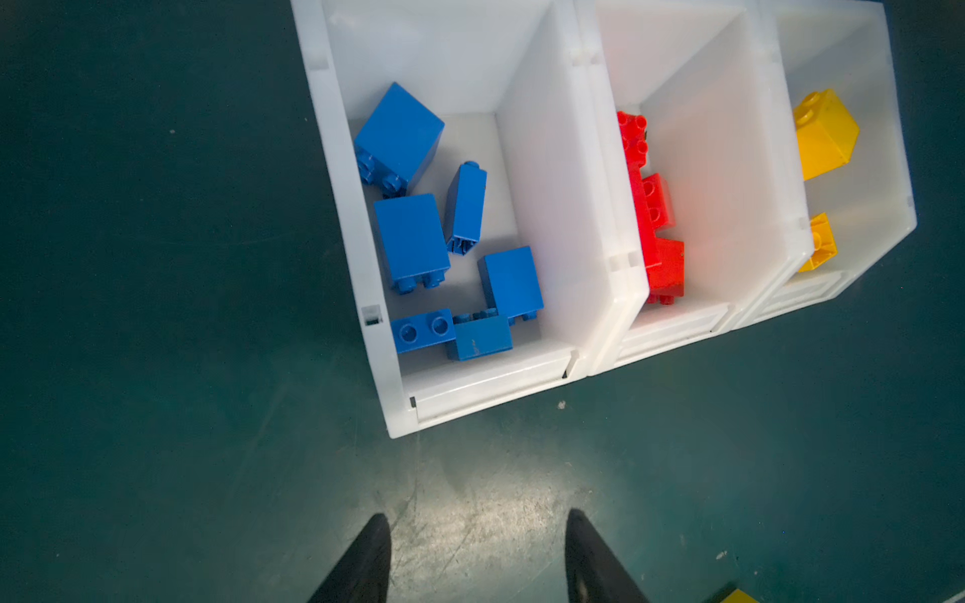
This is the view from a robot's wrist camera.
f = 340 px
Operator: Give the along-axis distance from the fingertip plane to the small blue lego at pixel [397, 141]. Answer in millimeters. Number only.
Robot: 135
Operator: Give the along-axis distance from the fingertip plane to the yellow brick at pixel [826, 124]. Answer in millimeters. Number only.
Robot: 192
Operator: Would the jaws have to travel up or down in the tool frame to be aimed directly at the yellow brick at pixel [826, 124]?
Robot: up
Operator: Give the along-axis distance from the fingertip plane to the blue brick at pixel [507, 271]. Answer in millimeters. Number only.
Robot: 137
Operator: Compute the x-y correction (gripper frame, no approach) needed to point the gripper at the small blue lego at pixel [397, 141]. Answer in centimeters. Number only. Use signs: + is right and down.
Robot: -3.9, -8.8
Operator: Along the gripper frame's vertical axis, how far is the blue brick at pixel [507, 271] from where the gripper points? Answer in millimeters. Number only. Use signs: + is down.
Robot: -21
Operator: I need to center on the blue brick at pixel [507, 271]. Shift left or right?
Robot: right
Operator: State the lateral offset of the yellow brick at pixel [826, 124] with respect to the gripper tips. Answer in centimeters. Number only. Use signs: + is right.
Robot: 23.5
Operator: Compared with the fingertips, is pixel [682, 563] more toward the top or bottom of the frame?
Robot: bottom
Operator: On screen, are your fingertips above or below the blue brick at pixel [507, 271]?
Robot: below
